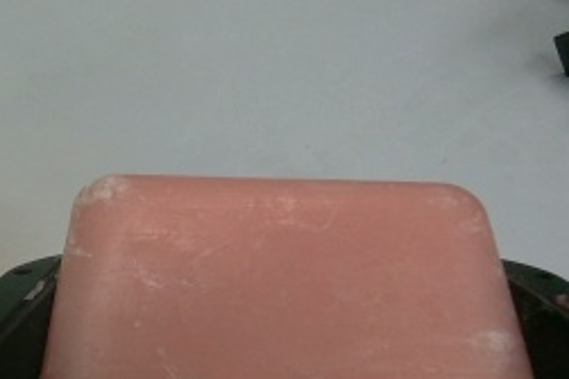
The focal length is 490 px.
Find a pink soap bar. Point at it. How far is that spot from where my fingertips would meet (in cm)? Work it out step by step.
Where the fingertips would meet: pixel (266, 287), depth ~ 11.4 cm
Pink soap bar: pixel (286, 348), depth ~ 7.3 cm
Ahead = object depth - fingertip depth = 7.3 - 11.4 = -4.1 cm
Right of the fingertips ~ 0.0 cm
Down from the fingertips ~ 0.6 cm
Total distance = sqrt(ahead**2 + right**2 + down**2) = sqrt((-4.1)**2 + 0.0**2 + 0.6**2) = 4.1 cm
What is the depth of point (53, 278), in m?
0.09
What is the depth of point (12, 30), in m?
0.26
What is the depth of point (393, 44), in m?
0.25
